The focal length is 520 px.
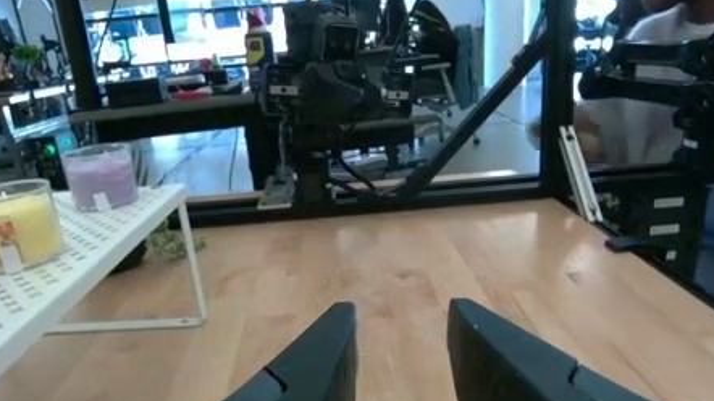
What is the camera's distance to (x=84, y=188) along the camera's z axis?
15.76 inches

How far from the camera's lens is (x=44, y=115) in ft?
14.772

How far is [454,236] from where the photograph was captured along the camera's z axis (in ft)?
2.203

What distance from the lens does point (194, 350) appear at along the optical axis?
1.499 feet

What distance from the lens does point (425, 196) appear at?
796 mm

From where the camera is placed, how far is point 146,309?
1.752 ft

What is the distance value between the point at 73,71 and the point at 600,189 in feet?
3.406

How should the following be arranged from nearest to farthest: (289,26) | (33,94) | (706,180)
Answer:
(289,26) < (706,180) < (33,94)

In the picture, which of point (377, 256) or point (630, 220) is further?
point (630, 220)

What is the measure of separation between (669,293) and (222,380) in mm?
419

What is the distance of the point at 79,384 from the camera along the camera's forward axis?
1.367ft

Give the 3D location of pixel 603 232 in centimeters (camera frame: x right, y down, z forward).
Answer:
(30.8, 4.0, 65.7)

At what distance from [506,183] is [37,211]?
0.674m

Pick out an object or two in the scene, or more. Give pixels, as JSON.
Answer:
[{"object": "person", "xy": [709, 28]}]

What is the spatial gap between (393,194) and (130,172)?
1.438ft

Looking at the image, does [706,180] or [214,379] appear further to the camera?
[706,180]

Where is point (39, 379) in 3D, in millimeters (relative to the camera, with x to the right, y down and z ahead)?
(-269, 151, 428)

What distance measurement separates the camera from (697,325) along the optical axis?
43.8cm
